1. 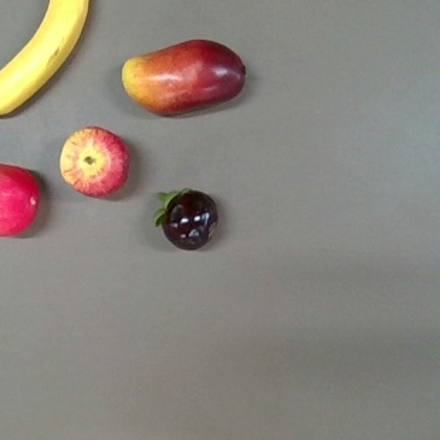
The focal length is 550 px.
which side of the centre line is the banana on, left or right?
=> left
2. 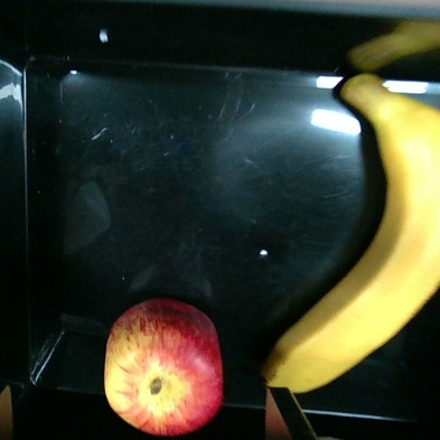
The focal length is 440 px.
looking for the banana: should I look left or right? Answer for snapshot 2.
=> right
